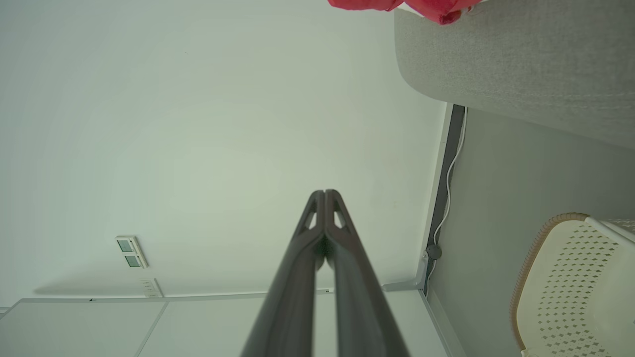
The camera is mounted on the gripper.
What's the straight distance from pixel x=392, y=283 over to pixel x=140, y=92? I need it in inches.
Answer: 45.0 inches
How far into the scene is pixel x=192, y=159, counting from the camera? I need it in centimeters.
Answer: 78.3 centimeters
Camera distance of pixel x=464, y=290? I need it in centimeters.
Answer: 78.0 centimeters
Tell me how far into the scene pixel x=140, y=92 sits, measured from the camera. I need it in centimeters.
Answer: 66.2 centimeters
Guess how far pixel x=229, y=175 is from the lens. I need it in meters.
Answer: 0.825 meters
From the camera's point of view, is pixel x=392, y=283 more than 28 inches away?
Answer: yes
